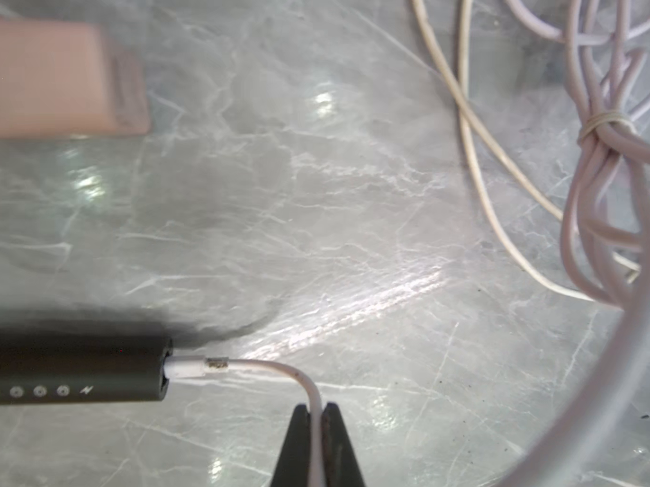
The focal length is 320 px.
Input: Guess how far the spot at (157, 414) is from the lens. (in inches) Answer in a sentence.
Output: The range from the camera to the spot at (157, 414) is 6.1 in.
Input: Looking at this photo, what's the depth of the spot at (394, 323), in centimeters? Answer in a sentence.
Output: The camera sees the spot at (394, 323) at a depth of 17.1 cm.
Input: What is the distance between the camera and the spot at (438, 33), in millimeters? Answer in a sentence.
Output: In camera coordinates, the spot at (438, 33) has a depth of 138 mm.
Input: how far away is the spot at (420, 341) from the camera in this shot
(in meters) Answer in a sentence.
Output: Relative to the camera, the spot at (420, 341) sits at a depth of 0.178 m.
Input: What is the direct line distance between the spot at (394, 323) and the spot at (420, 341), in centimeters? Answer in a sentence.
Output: The spot at (394, 323) and the spot at (420, 341) are 2.0 cm apart.
